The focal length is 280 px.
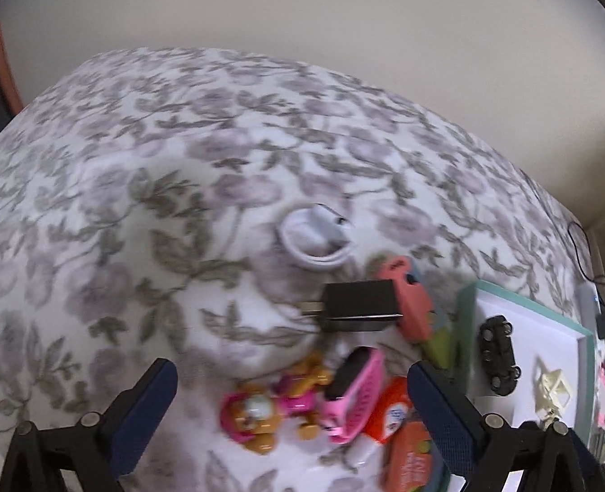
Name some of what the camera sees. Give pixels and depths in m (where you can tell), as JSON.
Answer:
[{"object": "floral bedspread", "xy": [104, 197], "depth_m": 0.225}, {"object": "pink watch", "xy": [354, 397]}, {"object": "white coiled cable", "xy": [315, 238]}, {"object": "black toy car", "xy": [499, 354], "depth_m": 0.182}, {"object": "black charger", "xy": [359, 307], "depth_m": 0.172}, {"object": "coral-pink toy", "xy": [411, 304], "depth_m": 0.199}]

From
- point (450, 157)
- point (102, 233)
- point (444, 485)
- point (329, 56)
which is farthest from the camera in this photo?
point (329, 56)

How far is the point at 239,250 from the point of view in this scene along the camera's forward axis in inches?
8.66

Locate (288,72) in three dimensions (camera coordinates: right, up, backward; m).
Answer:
(-0.019, 0.282, -0.384)

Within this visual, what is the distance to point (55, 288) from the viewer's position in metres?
0.172

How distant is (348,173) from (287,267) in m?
0.127

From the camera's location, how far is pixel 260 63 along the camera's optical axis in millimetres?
396

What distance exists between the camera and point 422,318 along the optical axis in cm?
19.6

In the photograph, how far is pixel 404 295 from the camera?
0.202 metres

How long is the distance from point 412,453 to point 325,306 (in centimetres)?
12.5

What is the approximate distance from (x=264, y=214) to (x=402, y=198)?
0.146 m

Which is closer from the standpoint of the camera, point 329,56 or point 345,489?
point 345,489

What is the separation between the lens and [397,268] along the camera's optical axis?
0.213 m

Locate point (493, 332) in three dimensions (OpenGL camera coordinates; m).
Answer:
(0.167, -0.069, -0.189)

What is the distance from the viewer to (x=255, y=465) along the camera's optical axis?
0.141 m

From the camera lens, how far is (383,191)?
0.277m

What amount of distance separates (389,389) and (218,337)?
12.9cm

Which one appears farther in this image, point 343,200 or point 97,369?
point 343,200
